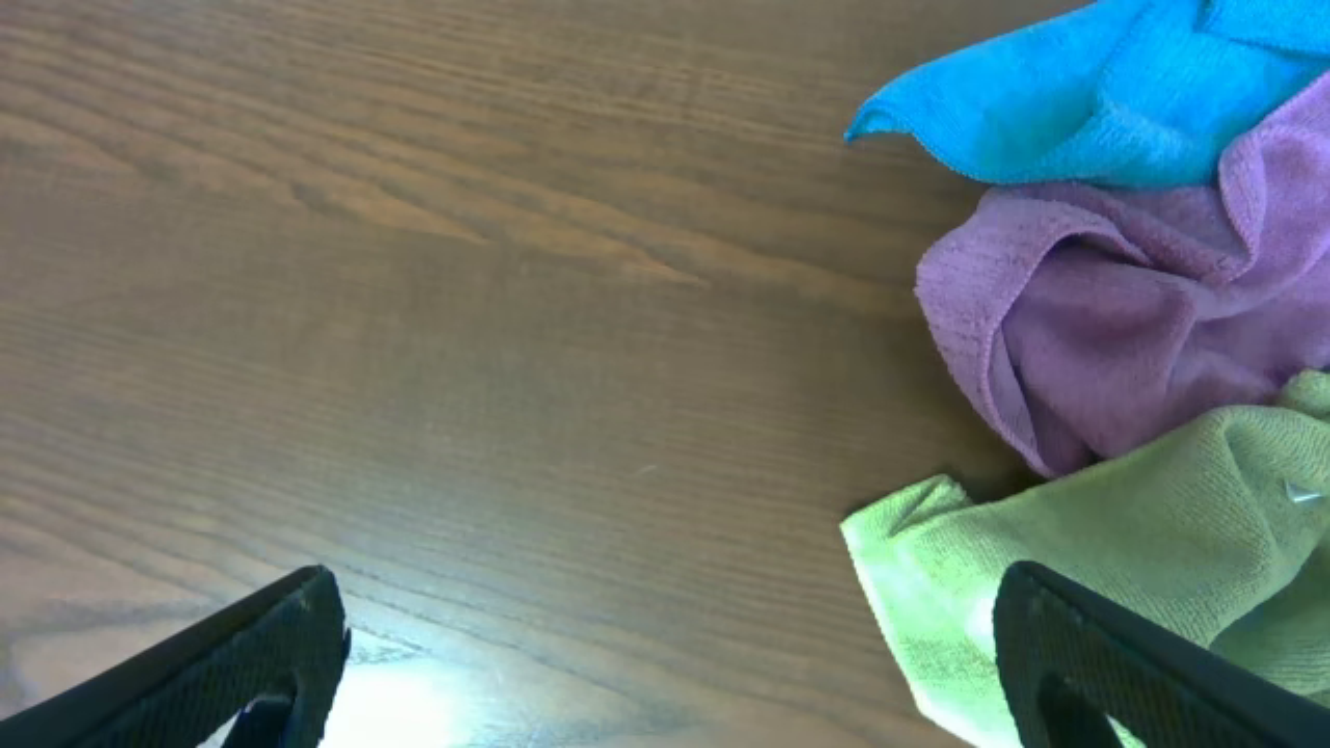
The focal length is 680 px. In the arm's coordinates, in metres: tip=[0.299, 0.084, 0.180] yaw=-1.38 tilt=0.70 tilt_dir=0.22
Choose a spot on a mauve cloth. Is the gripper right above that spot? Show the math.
Mauve cloth: pixel (1129, 304)
Spot straight below the gripper: (673, 579)
Gap right in the picture ≈ 0.172 m
Gap up in the picture ≈ 0.101 m
Picture right, in the arm's axes = (cos(yaw), sin(yaw)) = (cos(-1.38), sin(-1.38)) = (0.190, -0.982)
Picture up, in the arm's axes = (-sin(yaw), cos(yaw)) = (0.982, 0.190)
Move = gap right × picture right + gap up × picture up = 0.172 × (0.190, -0.982) + 0.101 × (0.982, 0.190) = (0.132, -0.150) m
Target = tip + move = (0.299, 0.084) + (0.132, -0.150) = (0.431, -0.066) m
Length of the move = √(0.132² + (-0.150)²) = 0.200 m
Lined up (within 0.02 m)? 0.200 ≥ 0.02, so no
